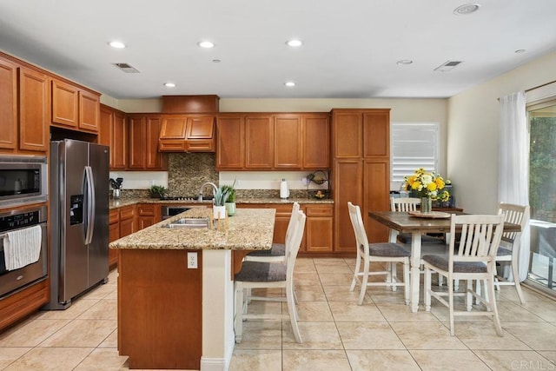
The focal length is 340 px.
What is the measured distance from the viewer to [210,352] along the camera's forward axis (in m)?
2.19

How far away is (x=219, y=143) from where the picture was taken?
5570 mm

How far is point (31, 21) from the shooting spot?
9.36 ft

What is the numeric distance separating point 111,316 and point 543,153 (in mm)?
4874

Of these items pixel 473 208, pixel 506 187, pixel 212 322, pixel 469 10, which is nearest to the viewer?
pixel 212 322

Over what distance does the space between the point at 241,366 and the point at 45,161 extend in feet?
8.46

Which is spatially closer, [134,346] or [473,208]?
[134,346]

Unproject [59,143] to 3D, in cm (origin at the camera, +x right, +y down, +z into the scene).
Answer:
(-210, -40, 325)

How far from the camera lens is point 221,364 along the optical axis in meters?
2.18

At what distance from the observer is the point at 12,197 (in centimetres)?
279

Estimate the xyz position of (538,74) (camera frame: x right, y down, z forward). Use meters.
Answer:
(2.92, -1.25, 3.79)

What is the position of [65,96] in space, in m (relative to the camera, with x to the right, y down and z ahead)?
(-2.20, -0.93, 3.50)

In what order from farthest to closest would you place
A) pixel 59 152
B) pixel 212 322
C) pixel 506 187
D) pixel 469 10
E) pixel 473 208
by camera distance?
pixel 473 208 → pixel 506 187 → pixel 59 152 → pixel 469 10 → pixel 212 322

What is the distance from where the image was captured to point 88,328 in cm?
288

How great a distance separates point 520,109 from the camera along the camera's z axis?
3961 millimetres

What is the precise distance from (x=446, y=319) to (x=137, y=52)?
405 cm

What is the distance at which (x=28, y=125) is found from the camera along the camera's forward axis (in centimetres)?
300

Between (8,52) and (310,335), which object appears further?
(8,52)

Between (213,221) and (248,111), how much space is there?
3.26 m

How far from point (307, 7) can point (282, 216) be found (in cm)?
325

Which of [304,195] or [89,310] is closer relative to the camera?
[89,310]

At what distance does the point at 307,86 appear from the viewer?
4996mm

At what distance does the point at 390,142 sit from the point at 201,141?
10.0ft
